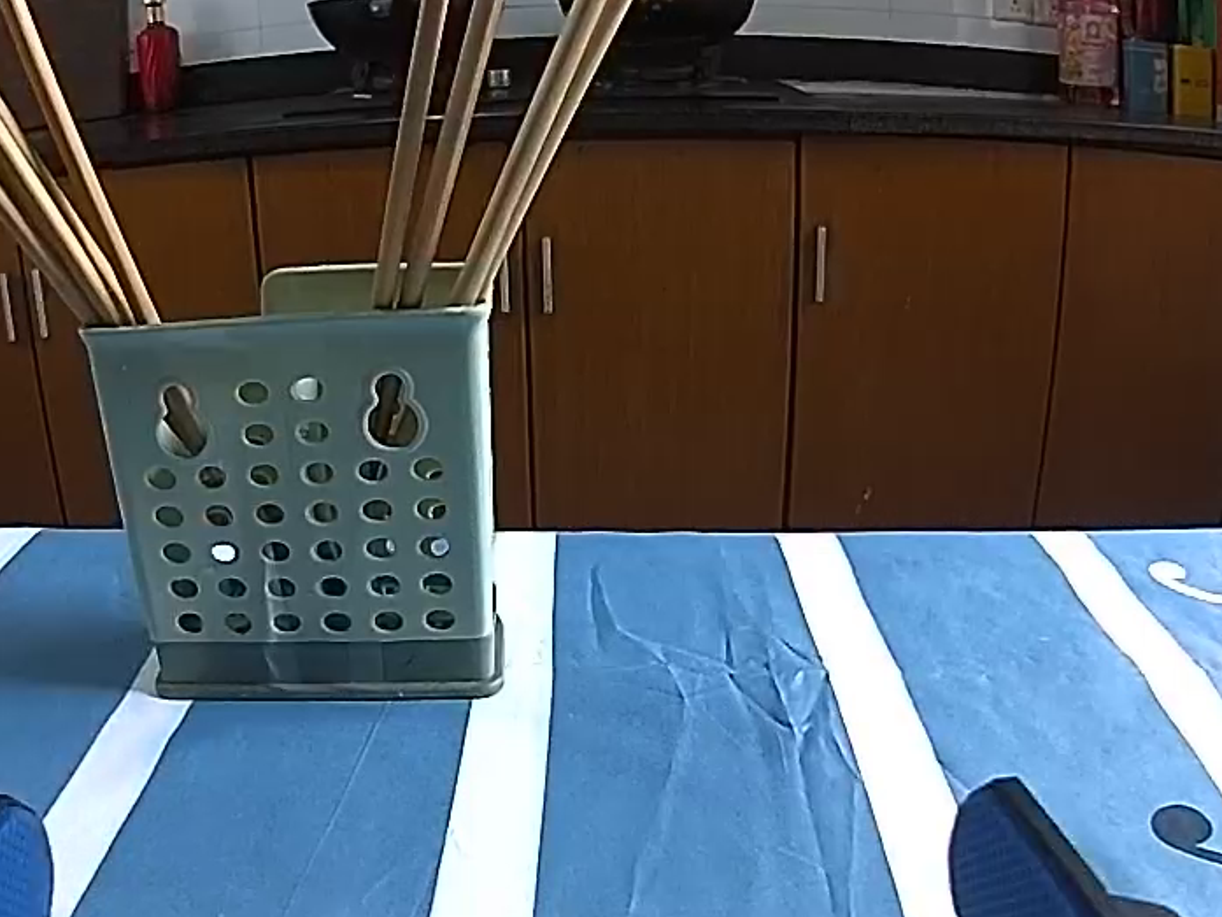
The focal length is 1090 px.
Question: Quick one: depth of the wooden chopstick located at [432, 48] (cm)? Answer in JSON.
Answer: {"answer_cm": 26.9}

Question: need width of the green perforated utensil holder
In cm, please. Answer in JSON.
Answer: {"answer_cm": 12.7}

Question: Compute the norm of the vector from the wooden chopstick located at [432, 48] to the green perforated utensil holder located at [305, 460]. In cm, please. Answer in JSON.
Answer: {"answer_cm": 13.8}

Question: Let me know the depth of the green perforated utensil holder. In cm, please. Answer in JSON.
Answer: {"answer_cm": 34.5}

